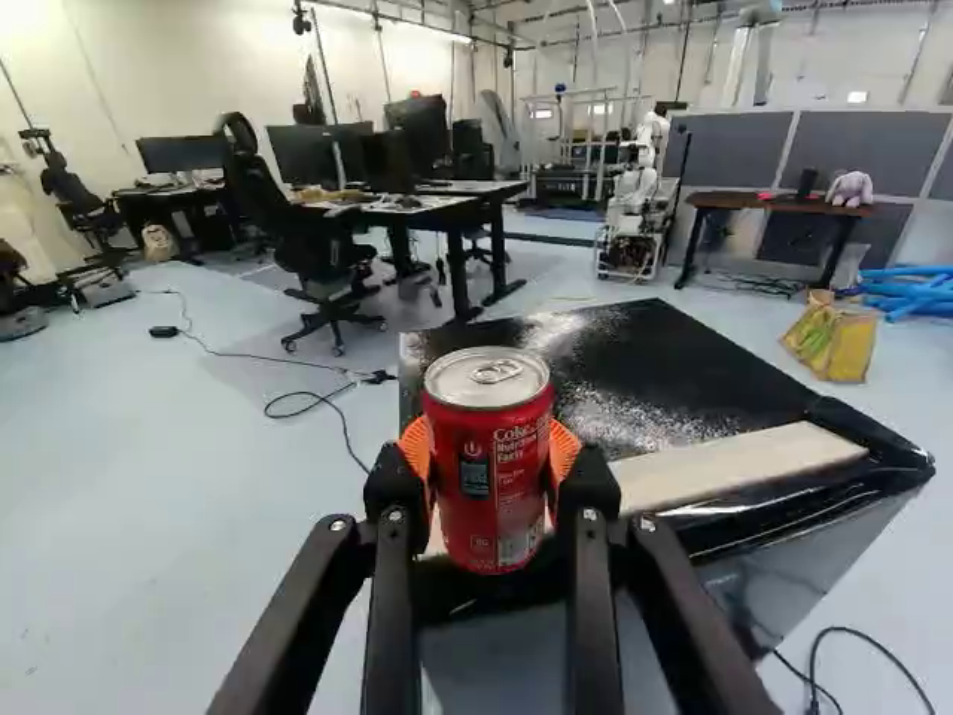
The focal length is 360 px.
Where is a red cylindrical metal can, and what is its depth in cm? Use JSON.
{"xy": [487, 395], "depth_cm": 14.9}
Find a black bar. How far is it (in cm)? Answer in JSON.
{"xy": [392, 662], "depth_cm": 8.5}
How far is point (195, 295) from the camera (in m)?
3.14
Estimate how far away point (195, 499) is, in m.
1.27
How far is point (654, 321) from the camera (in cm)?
57.5
